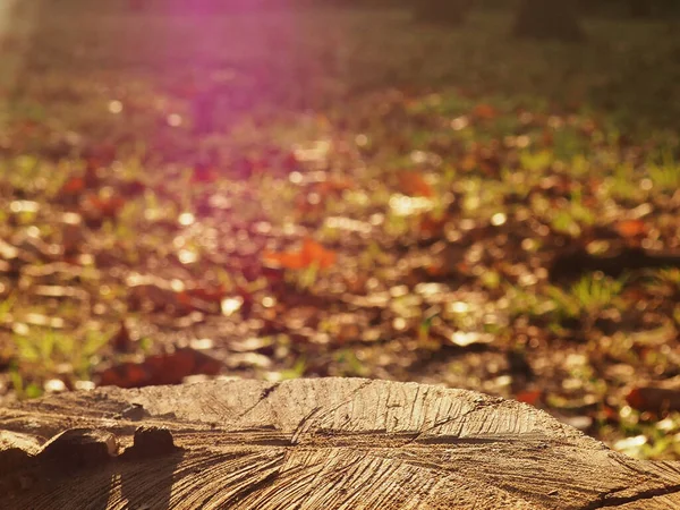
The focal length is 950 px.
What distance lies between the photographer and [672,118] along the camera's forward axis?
632cm

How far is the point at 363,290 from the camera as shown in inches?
142

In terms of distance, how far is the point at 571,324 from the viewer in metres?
3.31

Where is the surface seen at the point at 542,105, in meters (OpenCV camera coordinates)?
(1.48, -1.09, 6.98)

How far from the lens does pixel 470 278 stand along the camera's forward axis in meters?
3.76

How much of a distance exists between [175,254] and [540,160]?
7.13 ft

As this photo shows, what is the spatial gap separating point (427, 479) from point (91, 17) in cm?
1485

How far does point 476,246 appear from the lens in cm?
403

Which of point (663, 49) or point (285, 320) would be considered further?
point (663, 49)

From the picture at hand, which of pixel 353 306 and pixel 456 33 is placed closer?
pixel 353 306

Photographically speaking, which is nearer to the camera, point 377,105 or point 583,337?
point 583,337

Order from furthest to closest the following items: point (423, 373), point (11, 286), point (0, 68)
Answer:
point (0, 68)
point (11, 286)
point (423, 373)

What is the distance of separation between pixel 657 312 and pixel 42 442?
251cm

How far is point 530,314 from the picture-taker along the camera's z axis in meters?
3.36

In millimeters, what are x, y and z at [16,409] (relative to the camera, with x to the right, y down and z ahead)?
(-500, 239, 1475)

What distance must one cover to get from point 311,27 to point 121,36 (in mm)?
2658

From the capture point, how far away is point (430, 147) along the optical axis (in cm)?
579

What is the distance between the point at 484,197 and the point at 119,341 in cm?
211

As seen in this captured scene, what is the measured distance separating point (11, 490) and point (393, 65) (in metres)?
8.55

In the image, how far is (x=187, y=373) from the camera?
2.83 metres

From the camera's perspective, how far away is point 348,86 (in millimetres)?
8047

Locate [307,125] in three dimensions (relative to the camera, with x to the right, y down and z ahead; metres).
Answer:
(-0.22, -0.89, 6.52)

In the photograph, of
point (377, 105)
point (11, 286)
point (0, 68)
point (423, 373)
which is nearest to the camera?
point (423, 373)
